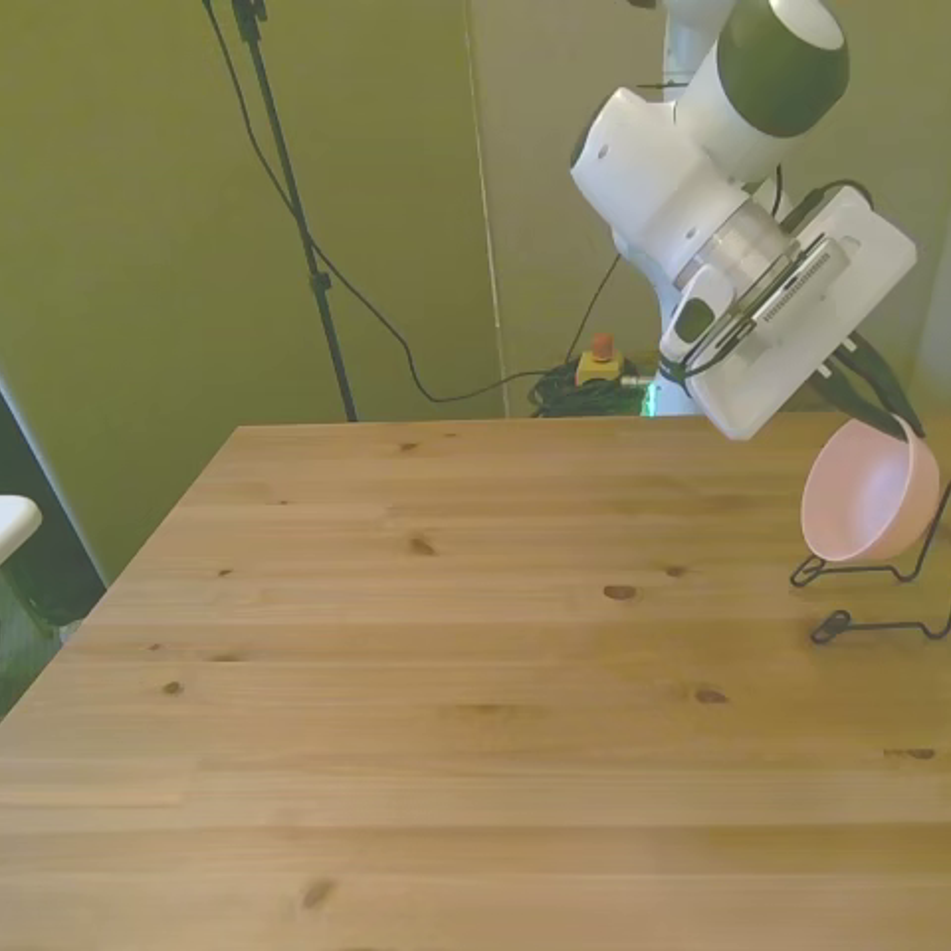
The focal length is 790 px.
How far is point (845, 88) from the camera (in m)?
0.562
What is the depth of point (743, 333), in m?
0.594
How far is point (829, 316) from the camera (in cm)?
59.1
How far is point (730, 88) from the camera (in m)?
0.558
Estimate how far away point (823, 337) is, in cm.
59.2
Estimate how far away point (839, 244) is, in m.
0.589
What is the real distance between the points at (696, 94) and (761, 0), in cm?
7.5
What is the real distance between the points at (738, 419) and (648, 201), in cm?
17.3
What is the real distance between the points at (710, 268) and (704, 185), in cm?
6.0
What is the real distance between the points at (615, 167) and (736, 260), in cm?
11.0
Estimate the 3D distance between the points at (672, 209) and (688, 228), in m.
0.018
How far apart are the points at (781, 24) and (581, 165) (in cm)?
16.3
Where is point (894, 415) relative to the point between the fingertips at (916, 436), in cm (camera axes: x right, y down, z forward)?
-2.2, -1.6, -1.1
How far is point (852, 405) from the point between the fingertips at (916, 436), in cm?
5.9
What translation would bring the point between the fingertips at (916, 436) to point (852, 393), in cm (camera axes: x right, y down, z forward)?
-5.3, -3.3, -1.2
